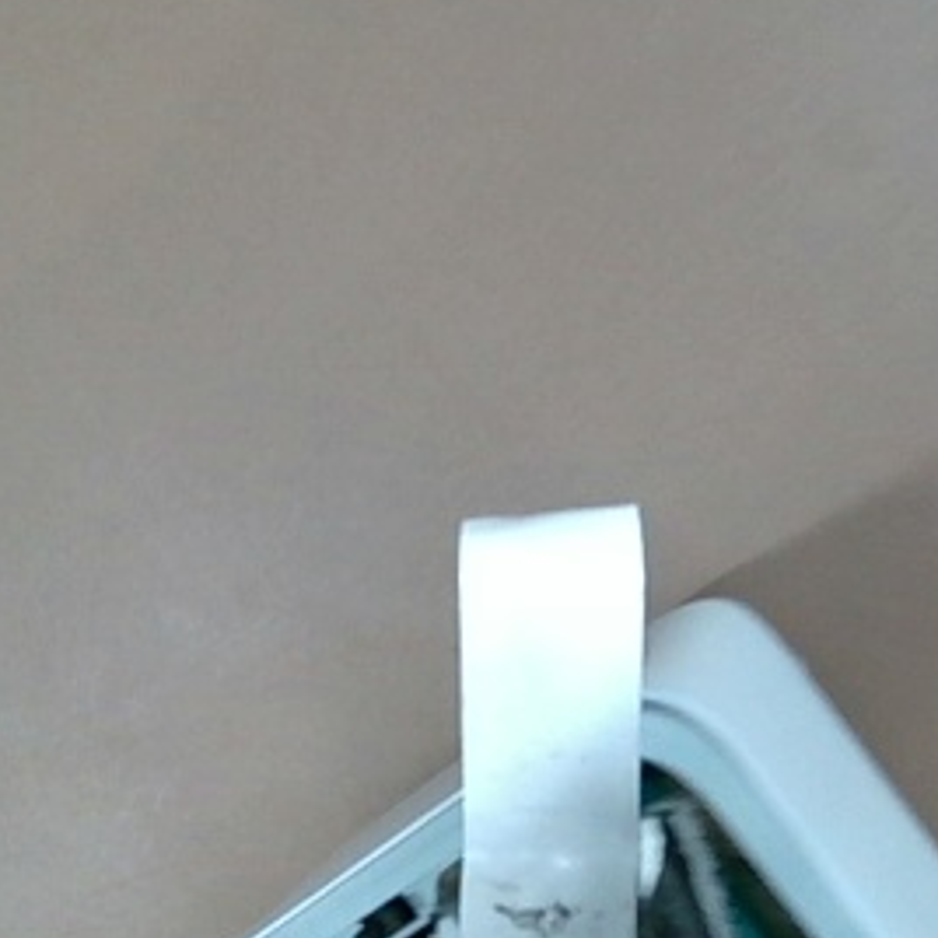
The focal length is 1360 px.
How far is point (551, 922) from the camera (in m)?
0.143
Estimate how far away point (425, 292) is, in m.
0.347
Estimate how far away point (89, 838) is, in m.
0.396
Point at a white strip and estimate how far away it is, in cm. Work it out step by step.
Location: (547, 582)
Endpoints: (466, 845), (637, 848)
Size in the image = √((637 − 466)² + (848 − 845)²) = 171 px
Actual size ≈ 1.8 cm
Depth = focal length × actual size / size in the image = 1360 × 1.8 / 171 = 14.3 cm
